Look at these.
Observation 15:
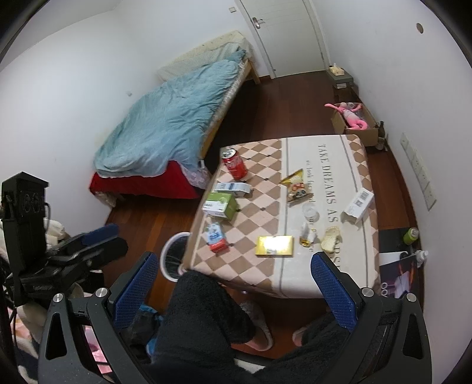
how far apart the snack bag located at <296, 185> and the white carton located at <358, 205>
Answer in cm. 20.4 cm
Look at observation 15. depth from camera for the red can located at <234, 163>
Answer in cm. 63.9 cm
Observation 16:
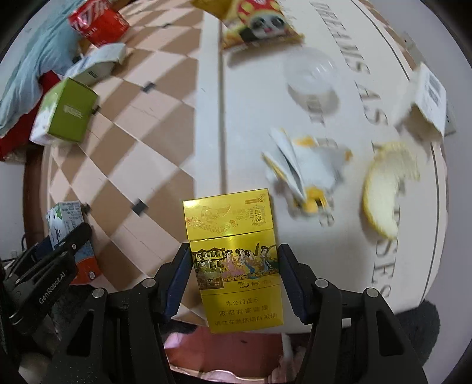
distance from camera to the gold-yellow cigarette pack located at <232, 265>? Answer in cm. 11.0 cm
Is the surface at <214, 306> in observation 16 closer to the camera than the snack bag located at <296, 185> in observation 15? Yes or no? yes
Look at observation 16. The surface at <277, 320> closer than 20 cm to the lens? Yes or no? yes
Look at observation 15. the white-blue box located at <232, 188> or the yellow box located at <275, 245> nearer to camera the yellow box
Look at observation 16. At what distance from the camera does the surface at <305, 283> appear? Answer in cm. 7.6 cm
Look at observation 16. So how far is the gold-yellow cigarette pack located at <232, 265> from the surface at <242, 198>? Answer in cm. 4.3 cm
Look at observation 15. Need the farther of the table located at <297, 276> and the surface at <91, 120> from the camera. the surface at <91, 120>
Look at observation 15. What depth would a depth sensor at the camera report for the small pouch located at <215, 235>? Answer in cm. 57.1 cm
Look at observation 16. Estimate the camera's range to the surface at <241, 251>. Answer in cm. 11.0 cm
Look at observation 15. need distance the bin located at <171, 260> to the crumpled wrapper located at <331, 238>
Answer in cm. 76.5 cm
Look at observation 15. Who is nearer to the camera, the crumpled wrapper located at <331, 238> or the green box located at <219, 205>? the crumpled wrapper
